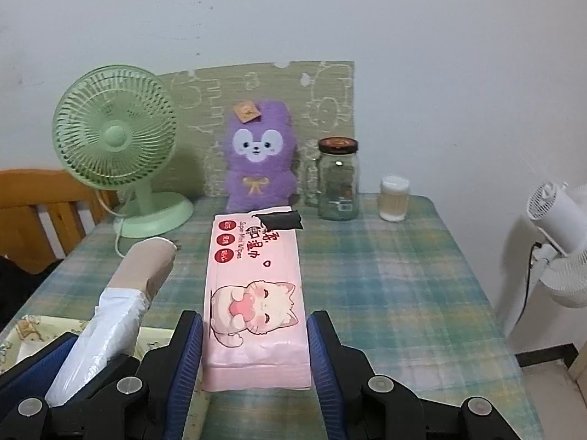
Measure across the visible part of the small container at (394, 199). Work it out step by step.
True size ~ 8.4 cm
Opposite edges: (390, 222), (396, 175)
Size in the image = sqrt((396 - 390)**2 + (222 - 175)**2) = 47 px
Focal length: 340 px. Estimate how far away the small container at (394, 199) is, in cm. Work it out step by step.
Depth = focal length * true size / size in the image = 340 * 8.4 / 47 = 60.8 cm
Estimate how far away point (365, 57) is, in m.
0.55
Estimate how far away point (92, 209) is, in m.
0.76
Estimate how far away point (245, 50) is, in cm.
57.6
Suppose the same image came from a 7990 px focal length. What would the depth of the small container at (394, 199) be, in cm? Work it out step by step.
Depth = focal length * true size / size in the image = 7990 * 8.4 / 47 = 1428.0 cm
